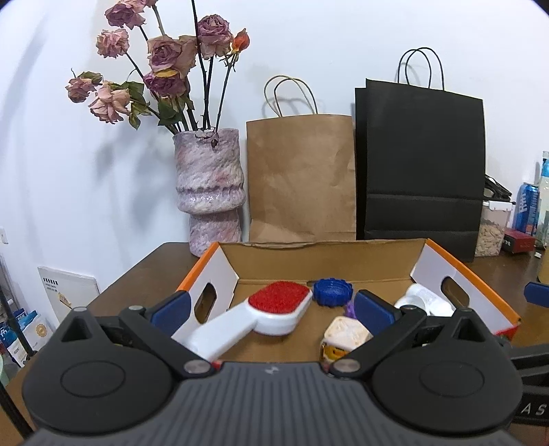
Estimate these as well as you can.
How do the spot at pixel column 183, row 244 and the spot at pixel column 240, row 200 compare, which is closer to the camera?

Going with the spot at pixel column 240, row 200.

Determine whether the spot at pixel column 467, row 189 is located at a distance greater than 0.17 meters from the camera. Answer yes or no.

Yes

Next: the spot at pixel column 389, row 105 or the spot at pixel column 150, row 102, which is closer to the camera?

Going with the spot at pixel column 389, row 105.

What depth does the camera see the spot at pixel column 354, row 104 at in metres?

It's about 0.460 meters away.

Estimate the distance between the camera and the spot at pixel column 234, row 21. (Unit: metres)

Roughly 0.426 meters.

